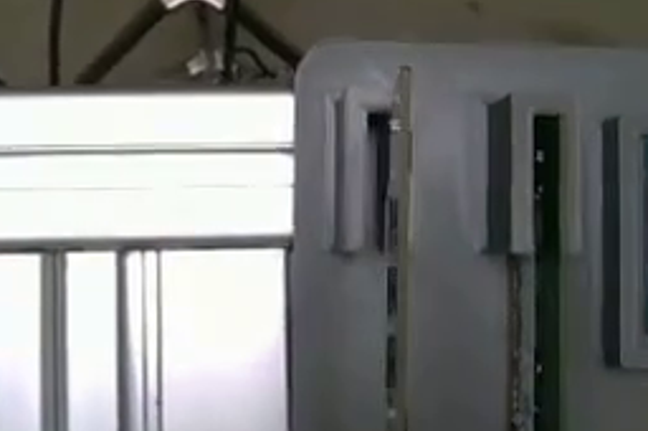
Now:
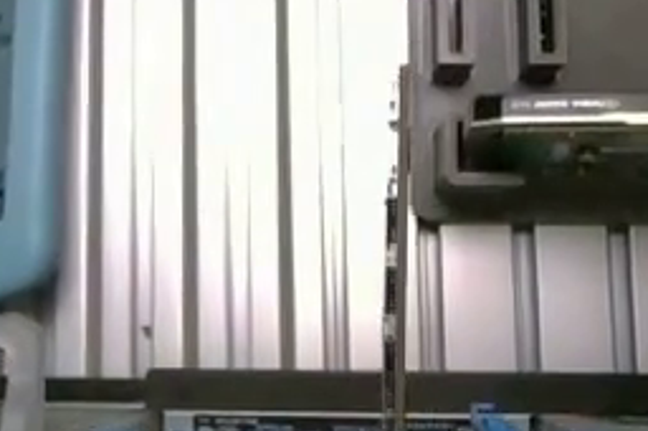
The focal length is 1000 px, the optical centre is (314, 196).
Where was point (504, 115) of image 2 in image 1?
out of view
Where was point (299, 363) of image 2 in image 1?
out of view
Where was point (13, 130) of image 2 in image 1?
out of view
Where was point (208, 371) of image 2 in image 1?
out of view
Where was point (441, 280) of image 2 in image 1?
out of view
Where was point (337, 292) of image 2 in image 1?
out of view
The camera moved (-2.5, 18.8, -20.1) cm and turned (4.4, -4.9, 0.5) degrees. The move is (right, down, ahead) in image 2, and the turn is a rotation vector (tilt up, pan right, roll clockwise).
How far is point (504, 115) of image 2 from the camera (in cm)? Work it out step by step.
Same point in image 1: out of view, so can't triangulate
Depth ~ 34.2 cm
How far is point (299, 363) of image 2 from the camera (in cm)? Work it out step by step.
Same point in image 1: out of view, so can't triangulate
Depth ~ 40.6 cm
